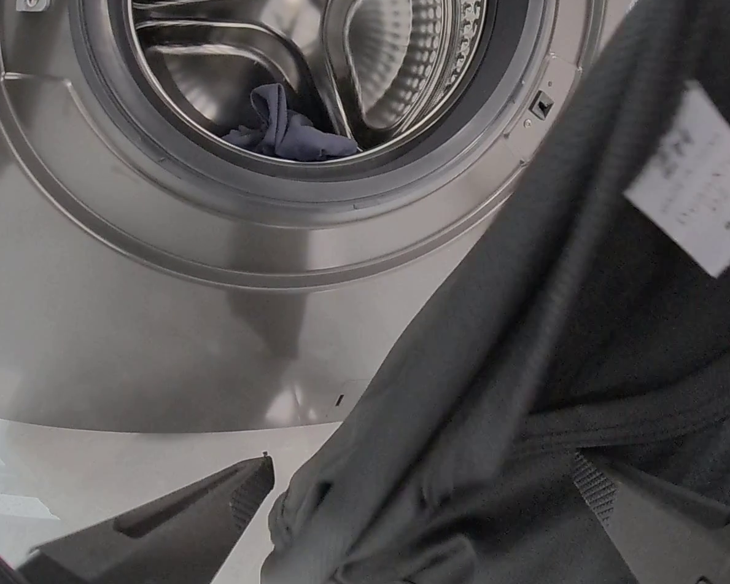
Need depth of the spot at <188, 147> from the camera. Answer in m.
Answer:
0.18 metres
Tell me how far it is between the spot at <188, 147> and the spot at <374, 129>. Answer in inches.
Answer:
15 inches
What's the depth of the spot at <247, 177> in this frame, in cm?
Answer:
21 centimetres
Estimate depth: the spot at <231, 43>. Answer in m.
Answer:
0.35 metres
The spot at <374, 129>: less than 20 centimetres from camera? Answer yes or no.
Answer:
No
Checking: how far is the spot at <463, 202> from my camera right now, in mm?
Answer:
281 millimetres
